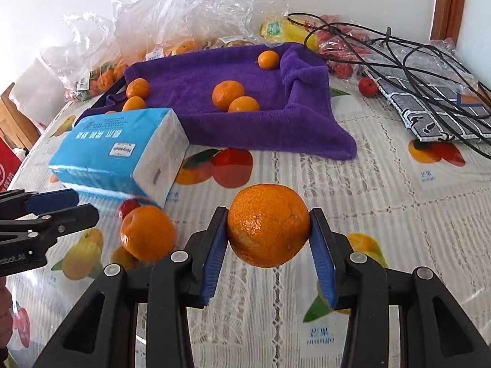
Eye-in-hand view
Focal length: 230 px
To stretch a string straight from the camera to one object, which needs the longer string, the blue tissue pack or the orange @ (267, 218)?
=> The blue tissue pack
Which direction should the blue tissue pack be nudged, right or left, to bring it sideways toward the orange @ (267, 218) in the picture?
=> Right
If a text caption were centered exactly between the orange @ (267, 218) and the blue tissue pack, on which side of the caption would the orange @ (267, 218) be: right or left?
=> Right
If they were matching objects, which would take up fewer pixels in this wrist-camera shot, the blue tissue pack or the orange @ (267, 218)?
=> The blue tissue pack
